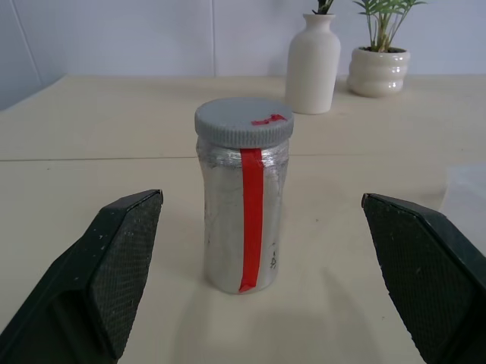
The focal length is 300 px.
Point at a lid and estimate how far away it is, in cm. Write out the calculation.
Pixel: (235, 121)
Edge pixels: (195, 122), (293, 122)
Apparent size = 293 - 195 = 98 px
True size ≈ 4.2 cm
Depth = focal length * true size / apparent size = 300 * 4.2 / 98 = 12.9 cm
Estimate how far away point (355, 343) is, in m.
0.142
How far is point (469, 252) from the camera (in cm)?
6.4
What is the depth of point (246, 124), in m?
0.125
